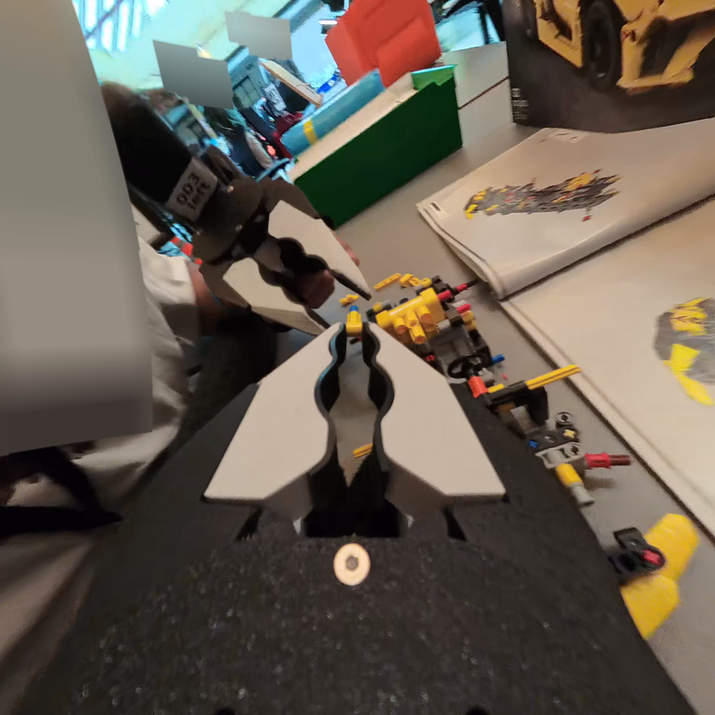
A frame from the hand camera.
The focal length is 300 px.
As seen in the photo, which lies farther from the camera: the small yellow axle at (363, 450) or the green box at (387, 162)?

the green box

As seen in the photo, which lies farther from the camera: the open instruction booklet at (542, 232) or the yellow panel at (676, 538)?

the open instruction booklet

As seen in the photo, which lies farther from the camera: point (579, 569) or the blue pin at (355, 308)?

the blue pin at (355, 308)

As seen in the photo, which lies farther from the camera: point (445, 56) or point (565, 31)?

point (445, 56)

As seen in the photo, which lies farther from the camera: point (531, 512) or point (572, 127)?

point (572, 127)

What depth would a depth sensor at the camera report for point (312, 238)?

about 19.1 centimetres

Estimate the camera's range to point (444, 312).

about 18.9 centimetres

